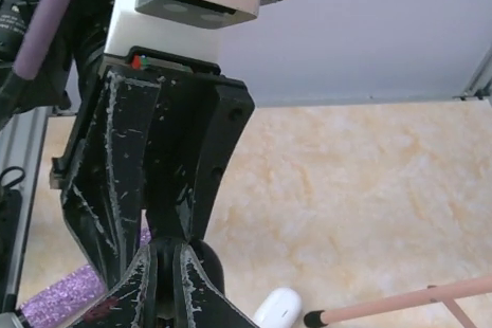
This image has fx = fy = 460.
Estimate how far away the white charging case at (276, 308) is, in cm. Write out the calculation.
Actual size ≈ 4.0 cm
Endpoints: (265, 300), (295, 322)
Size in the image = √((295 − 265)² + (322 − 300)²) = 37 px
Distance = focal length × actual size ÷ size in the image = 460 × 4.0 ÷ 37 = 49.7 cm
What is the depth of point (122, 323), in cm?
8.5
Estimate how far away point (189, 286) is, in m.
0.106
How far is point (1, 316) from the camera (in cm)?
48.8
